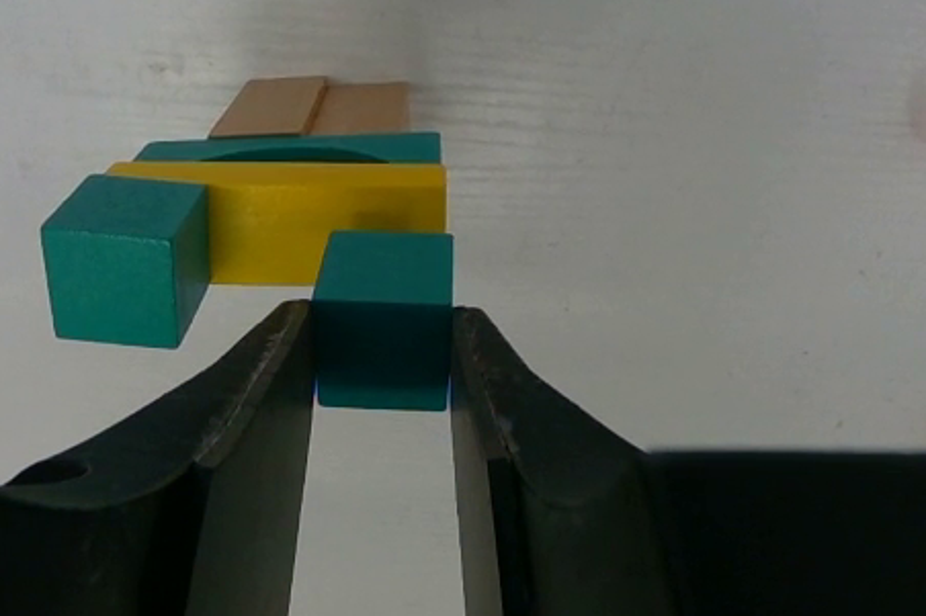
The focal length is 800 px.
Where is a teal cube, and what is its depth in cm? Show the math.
Pixel: (384, 316)
Endpoints: (382, 234), (382, 408)
Apparent span = 408 - 234 = 174 px
Real span ≈ 3.3 cm
Depth = focal length × real span / apparent span = 800 × 3.3 / 174 = 15.2 cm
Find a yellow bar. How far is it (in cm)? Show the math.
Pixel: (289, 222)
Endpoints: (277, 162), (277, 285)
Apparent span = 285 - 162 = 123 px
Real span ≈ 2.7 cm
Depth = focal length × real span / apparent span = 800 × 2.7 / 123 = 17.6 cm
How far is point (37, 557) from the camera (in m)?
0.045
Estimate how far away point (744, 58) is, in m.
0.239
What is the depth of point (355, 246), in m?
0.153
